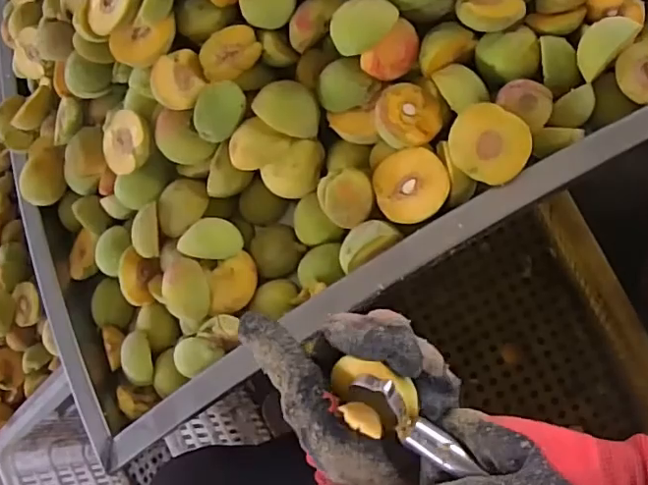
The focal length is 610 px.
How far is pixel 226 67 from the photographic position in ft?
1.743

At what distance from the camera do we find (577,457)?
0.269 metres

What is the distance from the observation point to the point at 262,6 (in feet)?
1.675

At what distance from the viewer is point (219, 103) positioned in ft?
1.703

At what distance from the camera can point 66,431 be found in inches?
36.70

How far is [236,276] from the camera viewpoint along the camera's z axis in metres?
0.535

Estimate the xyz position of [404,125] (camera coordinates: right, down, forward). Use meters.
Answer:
(0.062, -0.097, 0.487)

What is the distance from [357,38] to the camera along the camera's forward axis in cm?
47.5

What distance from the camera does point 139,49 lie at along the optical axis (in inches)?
20.05

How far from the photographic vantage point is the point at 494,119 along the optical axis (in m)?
0.439
